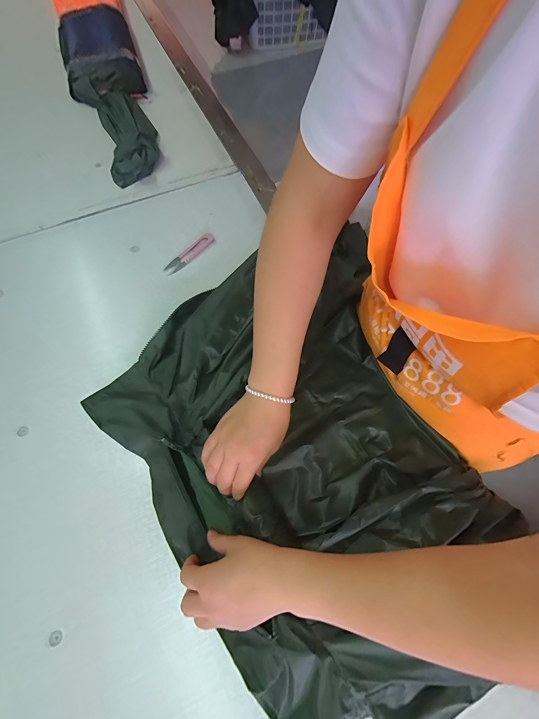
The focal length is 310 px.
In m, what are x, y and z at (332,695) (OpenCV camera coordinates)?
(0.061, 0.326, 0.306)

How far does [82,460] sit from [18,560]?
0.415ft

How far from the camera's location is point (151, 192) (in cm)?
59.2

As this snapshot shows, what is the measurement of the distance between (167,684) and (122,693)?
0.05m

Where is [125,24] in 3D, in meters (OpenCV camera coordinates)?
(-0.373, -0.870, 0.817)

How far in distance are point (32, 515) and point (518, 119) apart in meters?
0.57

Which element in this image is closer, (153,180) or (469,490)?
(469,490)

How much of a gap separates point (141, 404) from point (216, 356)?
11.7 cm

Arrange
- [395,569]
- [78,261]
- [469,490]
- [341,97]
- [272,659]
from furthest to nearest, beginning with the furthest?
[78,261], [469,490], [272,659], [395,569], [341,97]

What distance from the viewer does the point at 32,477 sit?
0.41m

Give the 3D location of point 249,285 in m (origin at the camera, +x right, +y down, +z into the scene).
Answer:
(-0.030, -0.111, 0.473)

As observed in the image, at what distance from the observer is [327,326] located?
0.46m

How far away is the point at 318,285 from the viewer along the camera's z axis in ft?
1.12

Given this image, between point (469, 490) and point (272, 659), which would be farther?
point (469, 490)

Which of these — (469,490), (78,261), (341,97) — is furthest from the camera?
(78,261)

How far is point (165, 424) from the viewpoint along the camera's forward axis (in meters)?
0.41

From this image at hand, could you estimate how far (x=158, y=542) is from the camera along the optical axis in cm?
37.6

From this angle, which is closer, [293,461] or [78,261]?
[293,461]

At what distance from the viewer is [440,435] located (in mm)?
405

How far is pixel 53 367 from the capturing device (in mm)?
455

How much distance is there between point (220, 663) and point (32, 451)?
33.8cm

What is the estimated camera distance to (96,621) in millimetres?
349

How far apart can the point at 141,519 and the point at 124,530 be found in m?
0.02
